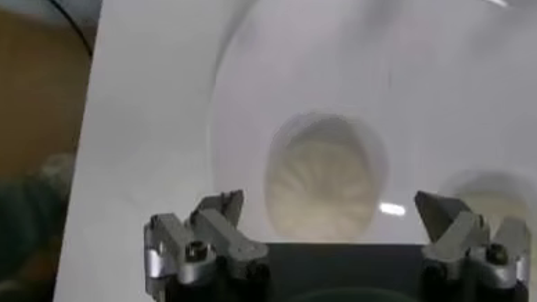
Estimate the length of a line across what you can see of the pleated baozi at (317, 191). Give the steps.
Real size ≈ 8.3 cm
Edge pixels: (266, 191), (377, 191)
Size in the image = 377 - 266 = 111 px
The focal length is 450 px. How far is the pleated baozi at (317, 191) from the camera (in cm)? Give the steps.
Depth = focal length * real size / size in the image = 450 * 8.3 / 111 = 33.6 cm
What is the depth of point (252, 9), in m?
0.32
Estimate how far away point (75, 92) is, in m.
1.09
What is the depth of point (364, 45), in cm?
33.4
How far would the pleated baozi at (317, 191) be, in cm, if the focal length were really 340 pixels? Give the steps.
Depth = focal length * real size / size in the image = 340 * 8.3 / 111 = 25.4 cm
